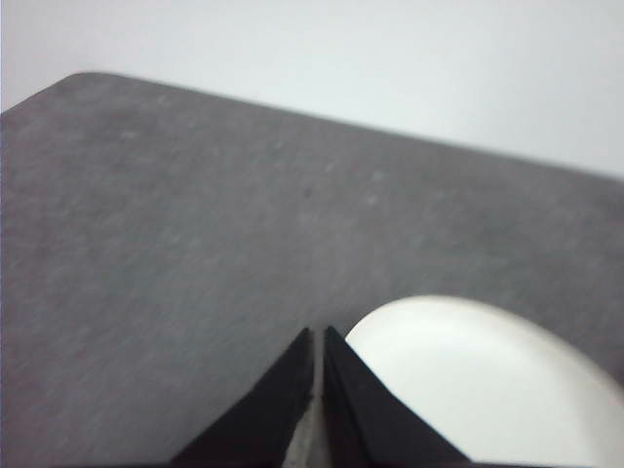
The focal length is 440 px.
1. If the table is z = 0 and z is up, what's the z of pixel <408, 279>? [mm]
0
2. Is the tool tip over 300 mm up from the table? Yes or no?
no
